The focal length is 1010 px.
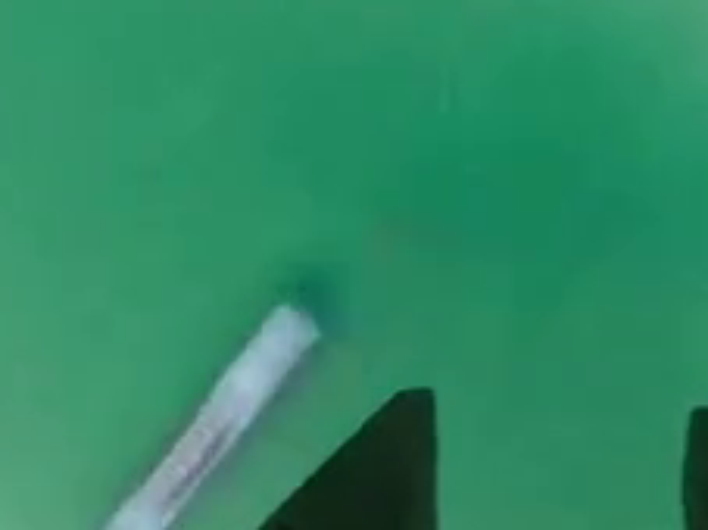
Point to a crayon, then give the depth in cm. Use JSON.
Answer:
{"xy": [188, 472], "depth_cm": 17.7}

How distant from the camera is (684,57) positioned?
14.7cm

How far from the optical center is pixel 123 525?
18.2 centimetres

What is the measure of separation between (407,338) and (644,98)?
53mm

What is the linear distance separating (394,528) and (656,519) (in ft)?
0.323

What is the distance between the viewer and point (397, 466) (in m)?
0.086

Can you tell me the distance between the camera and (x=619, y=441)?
0.521 feet

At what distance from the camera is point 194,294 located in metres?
0.173

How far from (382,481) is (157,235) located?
0.325 feet

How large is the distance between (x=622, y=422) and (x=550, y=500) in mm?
18

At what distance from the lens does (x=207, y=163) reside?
0.168 m

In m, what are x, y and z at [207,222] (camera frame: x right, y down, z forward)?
(-0.023, -0.007, 0.170)

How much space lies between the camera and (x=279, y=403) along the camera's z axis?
172mm

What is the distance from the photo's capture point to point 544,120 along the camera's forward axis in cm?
15.4

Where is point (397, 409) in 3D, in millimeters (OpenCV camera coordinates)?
(5, 14, 99)
